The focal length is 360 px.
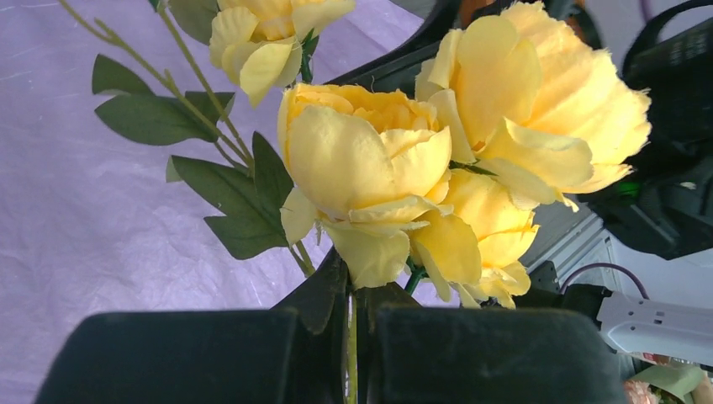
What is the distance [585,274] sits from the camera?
0.705 metres

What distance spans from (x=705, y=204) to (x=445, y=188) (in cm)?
21.6

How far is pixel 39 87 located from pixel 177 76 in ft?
0.352

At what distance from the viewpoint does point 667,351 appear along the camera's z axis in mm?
407

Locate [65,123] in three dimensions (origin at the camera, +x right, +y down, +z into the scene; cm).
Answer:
(-24.8, -6.9, 30.5)

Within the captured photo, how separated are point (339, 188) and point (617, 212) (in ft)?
0.780

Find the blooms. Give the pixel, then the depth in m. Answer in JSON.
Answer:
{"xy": [378, 160], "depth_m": 0.081}

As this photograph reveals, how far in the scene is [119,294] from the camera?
31.5 centimetres

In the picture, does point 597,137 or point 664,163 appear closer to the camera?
point 597,137

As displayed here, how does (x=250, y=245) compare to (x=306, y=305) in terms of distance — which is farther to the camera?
(x=250, y=245)

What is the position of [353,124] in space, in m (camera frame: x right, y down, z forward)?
(-0.001, -0.018, 0.081)

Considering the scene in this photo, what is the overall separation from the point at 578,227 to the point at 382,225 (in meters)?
0.744

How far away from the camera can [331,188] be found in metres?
0.084

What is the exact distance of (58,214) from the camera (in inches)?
11.75

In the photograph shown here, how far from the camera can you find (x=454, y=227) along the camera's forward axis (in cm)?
10.0

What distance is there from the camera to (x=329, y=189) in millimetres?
84

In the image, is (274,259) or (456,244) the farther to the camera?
(274,259)

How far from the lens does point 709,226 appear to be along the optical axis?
0.217 metres
